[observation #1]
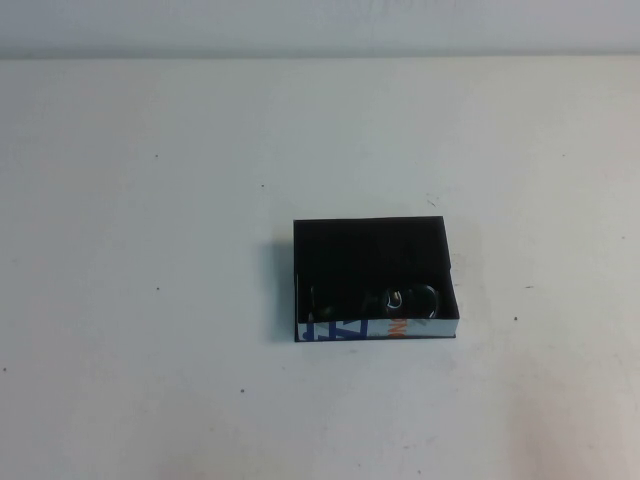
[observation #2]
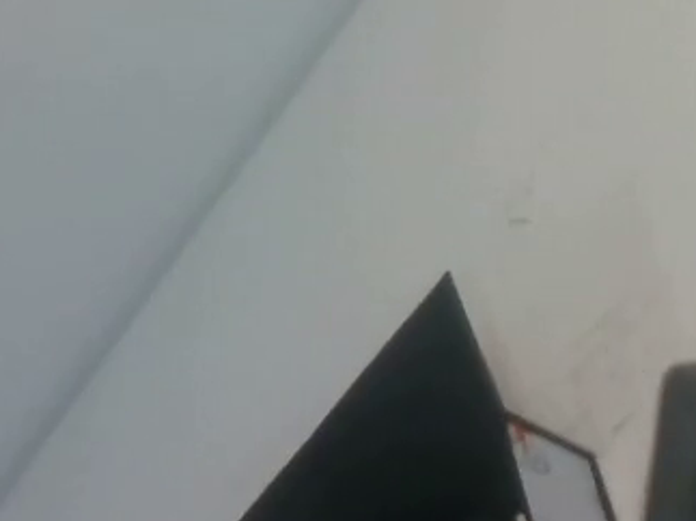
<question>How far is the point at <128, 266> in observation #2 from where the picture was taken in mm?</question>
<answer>897mm.</answer>
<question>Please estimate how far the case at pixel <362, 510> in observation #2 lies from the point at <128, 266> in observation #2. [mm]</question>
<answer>474mm.</answer>
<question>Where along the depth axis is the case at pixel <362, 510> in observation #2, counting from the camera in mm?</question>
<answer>457mm.</answer>
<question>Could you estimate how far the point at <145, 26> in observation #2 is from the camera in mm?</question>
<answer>792mm.</answer>
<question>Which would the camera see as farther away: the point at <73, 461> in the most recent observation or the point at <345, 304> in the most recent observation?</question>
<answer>The point at <73, 461> in the most recent observation.</answer>
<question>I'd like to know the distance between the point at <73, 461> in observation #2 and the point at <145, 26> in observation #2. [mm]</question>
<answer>323mm.</answer>
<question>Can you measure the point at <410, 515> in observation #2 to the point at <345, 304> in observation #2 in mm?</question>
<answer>219mm.</answer>
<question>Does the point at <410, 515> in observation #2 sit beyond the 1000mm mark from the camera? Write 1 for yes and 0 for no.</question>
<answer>0</answer>
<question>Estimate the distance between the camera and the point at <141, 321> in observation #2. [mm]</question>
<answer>922mm.</answer>
